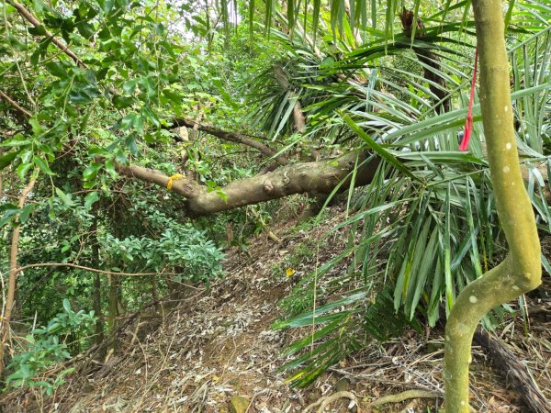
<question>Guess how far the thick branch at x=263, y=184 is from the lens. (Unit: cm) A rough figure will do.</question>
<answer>326</answer>
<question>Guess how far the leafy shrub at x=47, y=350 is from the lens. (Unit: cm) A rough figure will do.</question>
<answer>225</answer>
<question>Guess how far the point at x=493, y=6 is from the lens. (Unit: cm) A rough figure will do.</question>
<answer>105</answer>
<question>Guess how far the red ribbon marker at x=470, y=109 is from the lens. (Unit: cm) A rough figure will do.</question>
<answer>119</answer>
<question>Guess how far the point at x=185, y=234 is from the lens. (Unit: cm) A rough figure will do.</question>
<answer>358</answer>
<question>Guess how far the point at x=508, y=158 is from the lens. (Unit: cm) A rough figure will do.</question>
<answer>110</answer>
